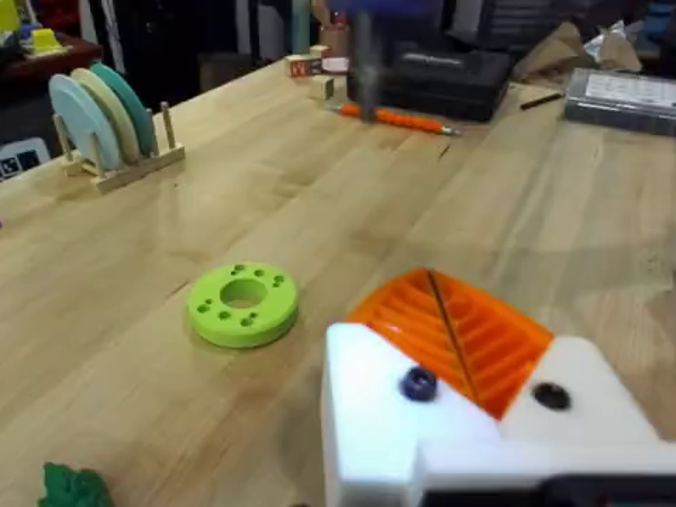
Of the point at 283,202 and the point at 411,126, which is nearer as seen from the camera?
the point at 283,202

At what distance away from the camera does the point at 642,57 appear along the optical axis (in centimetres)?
132.5

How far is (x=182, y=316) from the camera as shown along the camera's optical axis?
41.5 centimetres

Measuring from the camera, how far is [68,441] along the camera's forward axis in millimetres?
318

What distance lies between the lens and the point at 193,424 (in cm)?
33.2

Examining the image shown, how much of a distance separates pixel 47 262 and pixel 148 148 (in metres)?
0.193

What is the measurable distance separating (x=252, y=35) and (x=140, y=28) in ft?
1.747

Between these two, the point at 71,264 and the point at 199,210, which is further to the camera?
the point at 199,210

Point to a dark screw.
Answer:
(418, 383)

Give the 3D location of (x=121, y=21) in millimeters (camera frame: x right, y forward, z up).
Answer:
(-1067, 2479, 1143)

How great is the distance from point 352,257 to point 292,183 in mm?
159

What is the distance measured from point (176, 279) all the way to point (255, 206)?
0.142 metres

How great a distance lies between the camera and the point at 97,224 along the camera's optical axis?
520mm

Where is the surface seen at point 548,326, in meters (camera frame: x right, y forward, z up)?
(0.169, 0.424, -0.058)

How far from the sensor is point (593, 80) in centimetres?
84.0

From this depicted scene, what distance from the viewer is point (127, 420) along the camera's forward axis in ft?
1.090

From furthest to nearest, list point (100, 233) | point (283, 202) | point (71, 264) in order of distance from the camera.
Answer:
point (283, 202), point (100, 233), point (71, 264)

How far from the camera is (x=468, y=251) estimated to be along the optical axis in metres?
0.506
